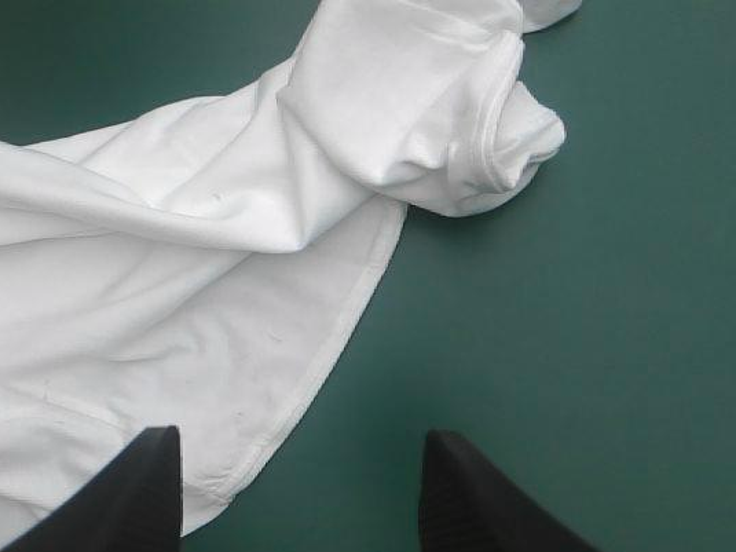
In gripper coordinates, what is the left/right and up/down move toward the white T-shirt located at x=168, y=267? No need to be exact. 7 centimeters left; 4 centimeters down
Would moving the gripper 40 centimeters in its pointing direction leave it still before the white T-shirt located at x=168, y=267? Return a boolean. false
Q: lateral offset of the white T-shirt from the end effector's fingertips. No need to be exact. 7 centimeters left
